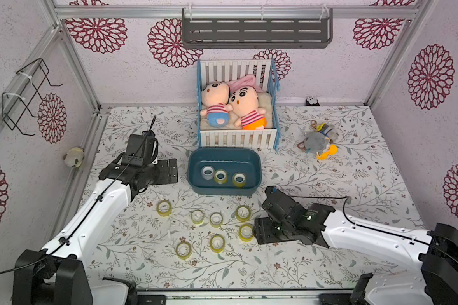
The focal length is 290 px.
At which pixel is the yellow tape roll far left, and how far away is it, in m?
(164, 208), 0.945 m
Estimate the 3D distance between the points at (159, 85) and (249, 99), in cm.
40.4
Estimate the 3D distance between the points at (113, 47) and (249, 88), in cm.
52.2
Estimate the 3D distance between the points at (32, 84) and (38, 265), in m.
0.56
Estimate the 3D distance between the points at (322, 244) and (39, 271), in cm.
51.2
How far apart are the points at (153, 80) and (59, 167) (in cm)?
47.6
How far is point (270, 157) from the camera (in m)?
1.08
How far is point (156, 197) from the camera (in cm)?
97.0
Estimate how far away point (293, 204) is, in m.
0.67
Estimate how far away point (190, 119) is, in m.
1.19
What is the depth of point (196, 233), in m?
0.89
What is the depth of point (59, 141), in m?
1.02
